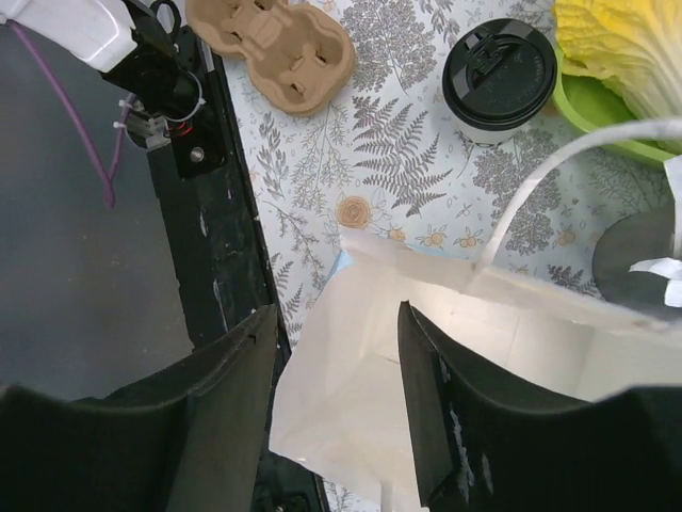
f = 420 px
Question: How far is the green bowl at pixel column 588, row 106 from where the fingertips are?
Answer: 41 cm.

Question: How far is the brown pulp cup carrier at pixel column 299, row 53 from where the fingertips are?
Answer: 43 cm.

